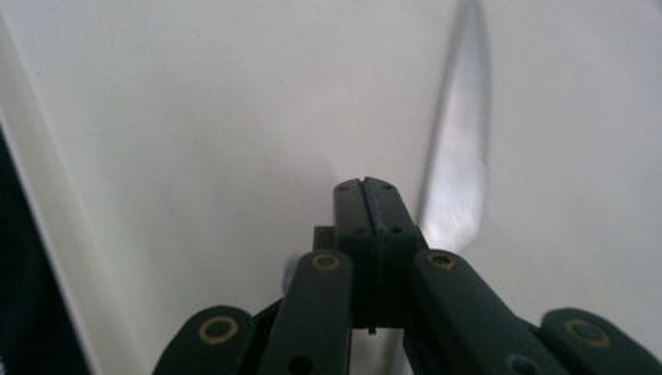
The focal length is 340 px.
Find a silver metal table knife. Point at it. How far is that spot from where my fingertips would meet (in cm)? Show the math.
Where the fingertips would meet: at (357, 207), depth ≈ 11.2 cm
Silver metal table knife: at (459, 157), depth ≈ 13.1 cm
Ahead = object depth − fingertip depth = 13.1 − 11.2 = 1.9 cm
Right of the fingertips ≈ 4.1 cm
Down from the fingertips ≈ -1.8 cm
Distance = √(ahead² + right² + down²) = √(1.9² + 4.1² + (-1.8)²) = 4.9 cm
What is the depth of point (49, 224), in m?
0.143
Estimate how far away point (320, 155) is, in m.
0.137
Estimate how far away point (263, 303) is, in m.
0.133
